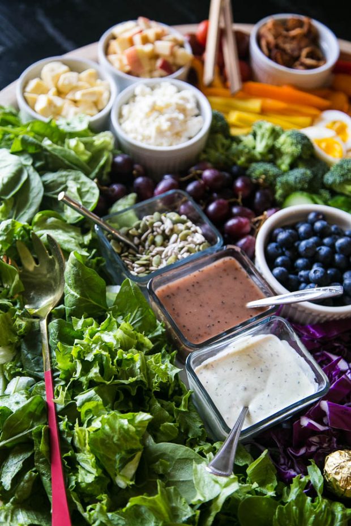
Operator: How far is the glass dish of ranch dressing at (254, 378) from where the picture was taken? Reply in plain English.
Robot: Maybe 57.1 centimeters.
Operator: In the real world, how wide is the bowl of crumbled feta at (162, 124)? Reply in plain English.
Robot: I'd say 8.7 centimeters.
Operator: How much is the width of the glass dish of ranch dressing at (254, 378)? Reply in plain English.
Robot: About 8.6 centimeters, judging by the image.
